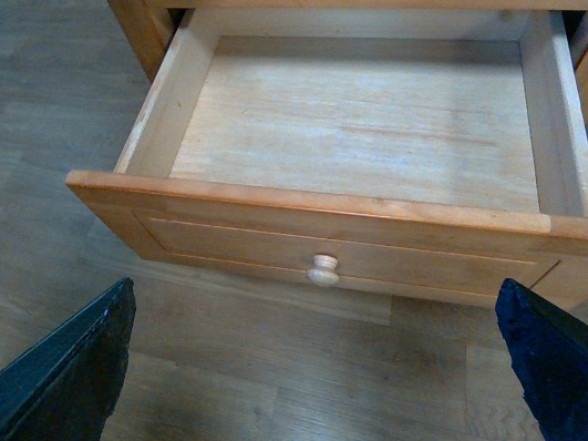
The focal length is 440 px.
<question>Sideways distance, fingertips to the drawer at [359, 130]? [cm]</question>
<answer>7.5 cm right</answer>
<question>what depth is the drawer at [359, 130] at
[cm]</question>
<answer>42.0 cm</answer>
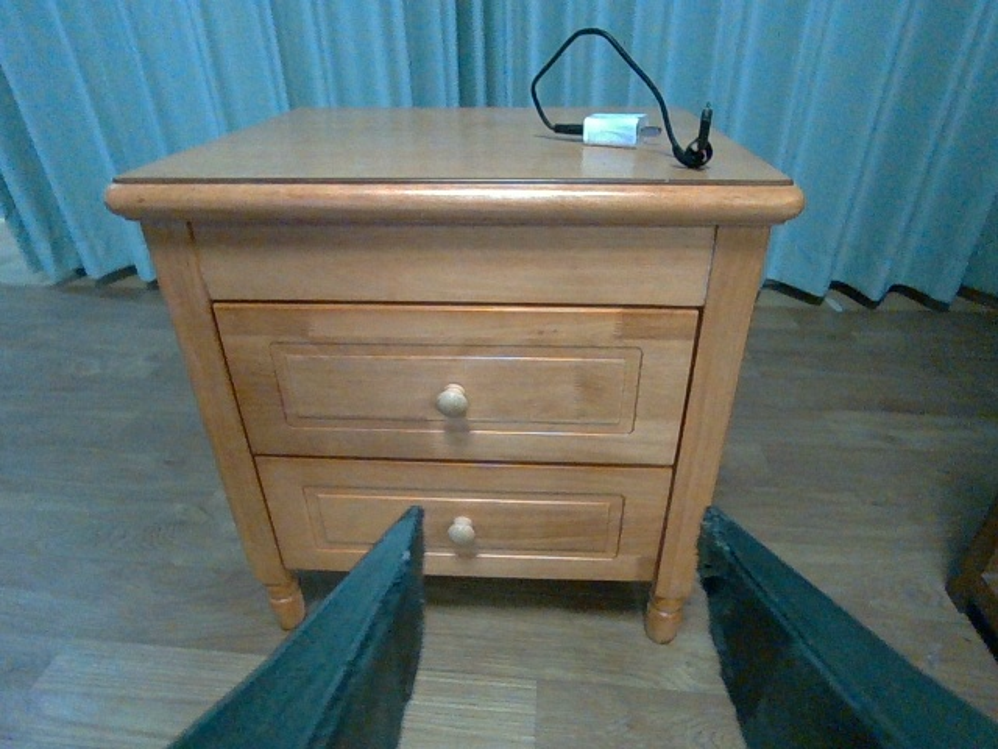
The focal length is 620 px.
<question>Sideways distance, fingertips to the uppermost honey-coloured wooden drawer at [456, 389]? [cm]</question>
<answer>4.4 cm left</answer>
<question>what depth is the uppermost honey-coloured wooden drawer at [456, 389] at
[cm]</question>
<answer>49.9 cm</answer>
